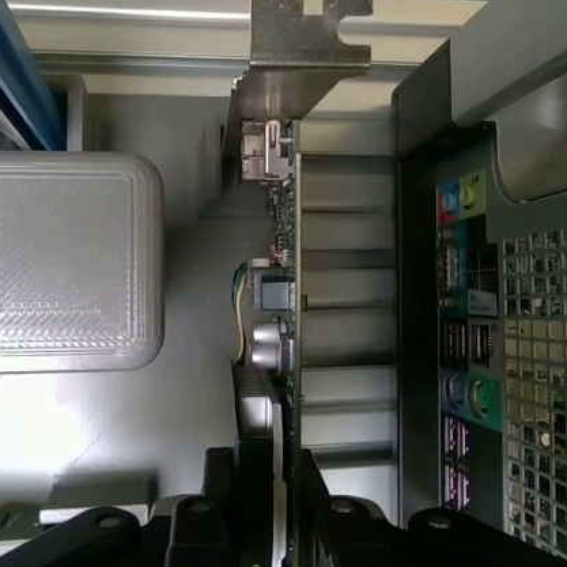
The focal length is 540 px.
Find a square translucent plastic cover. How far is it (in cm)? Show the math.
Location: (49, 238)
Opposite edges: (48, 154), (48, 370)
Size in the image = 370 - 154 = 216 px
Actual size ≈ 2.7 cm
Distance from the camera = focal length × actual size / size in the image = 540 × 2.7 / 216 = 6.8 cm
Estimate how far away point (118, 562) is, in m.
0.090
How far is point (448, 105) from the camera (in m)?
0.174
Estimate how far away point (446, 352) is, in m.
0.197
